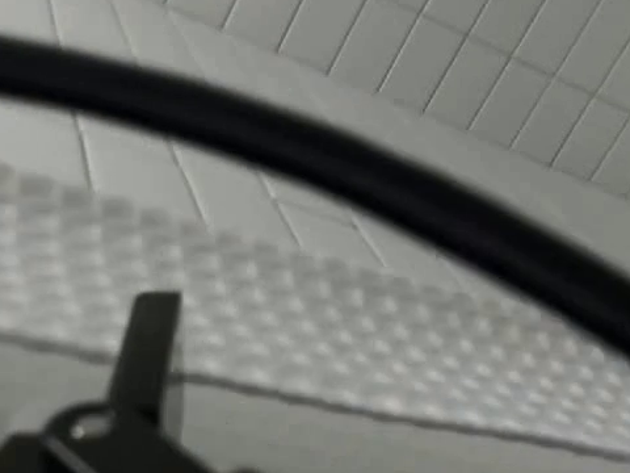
Q: Is pixel <13, 132> more than 300 millimeters from where the picture was taken?
A: yes
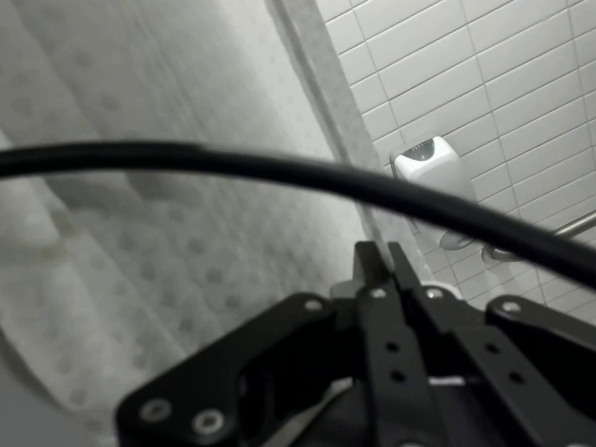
Q: Is pixel <498, 280> more than 2000 millimeters from where the picture was taken?
A: no
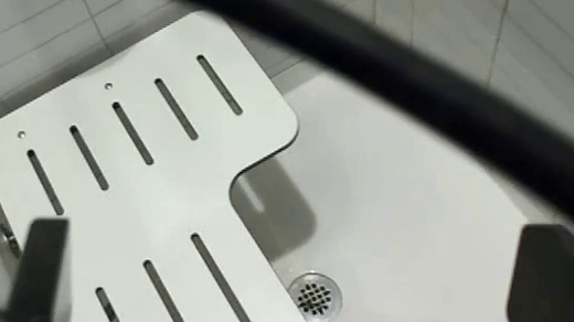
Q: Is pixel <439, 312> more than 1000 millimeters from where the picture was taken?
A: yes
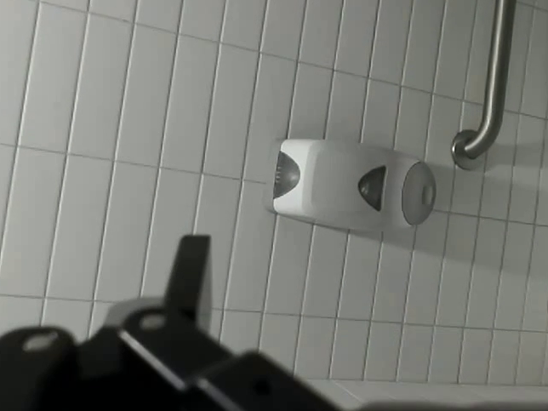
Q: Is pixel <321, 351> more than 3000 millimeters from where the picture was taken?
A: no
